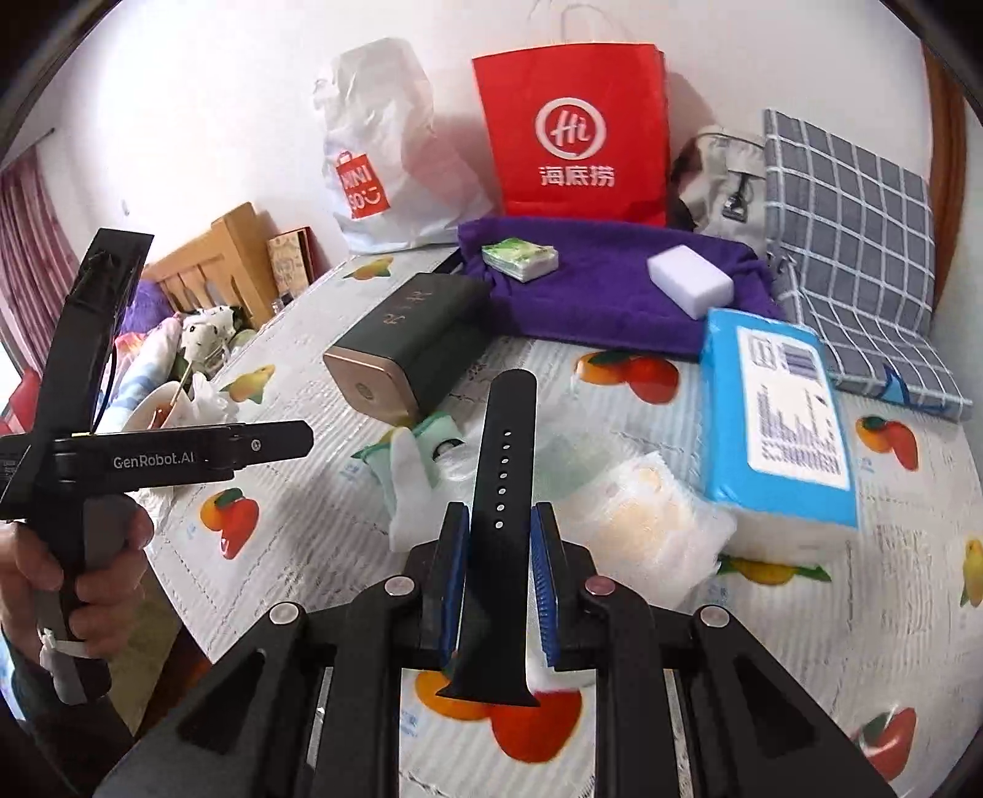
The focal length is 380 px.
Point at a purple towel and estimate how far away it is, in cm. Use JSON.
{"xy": [603, 294], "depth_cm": 35.4}
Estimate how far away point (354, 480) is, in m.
0.25
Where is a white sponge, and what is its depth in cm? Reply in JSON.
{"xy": [690, 280], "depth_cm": 29.8}
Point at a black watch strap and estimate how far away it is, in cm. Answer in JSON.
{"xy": [501, 503], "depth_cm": 12.3}
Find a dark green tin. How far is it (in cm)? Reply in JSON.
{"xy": [411, 343], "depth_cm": 24.6}
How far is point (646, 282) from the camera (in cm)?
36.1
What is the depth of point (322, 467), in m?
0.26
